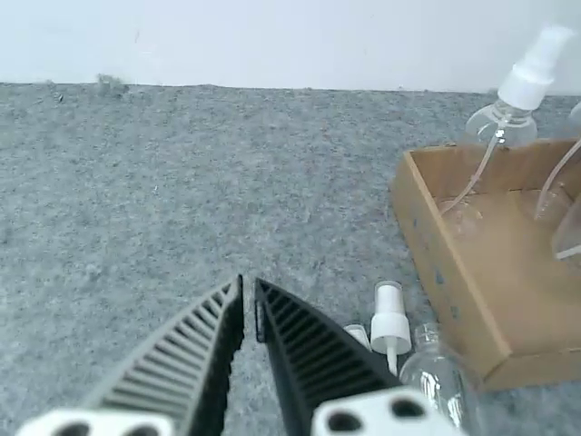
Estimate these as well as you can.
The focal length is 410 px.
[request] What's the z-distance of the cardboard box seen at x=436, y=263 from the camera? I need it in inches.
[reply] 12.6in
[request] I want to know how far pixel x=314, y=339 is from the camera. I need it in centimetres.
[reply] 10.0cm
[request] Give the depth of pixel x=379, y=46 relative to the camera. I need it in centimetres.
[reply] 49.8cm
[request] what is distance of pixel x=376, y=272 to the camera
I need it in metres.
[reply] 0.358m
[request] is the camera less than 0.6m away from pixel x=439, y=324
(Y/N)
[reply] Y
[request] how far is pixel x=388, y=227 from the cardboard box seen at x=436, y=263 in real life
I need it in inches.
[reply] 2.9in
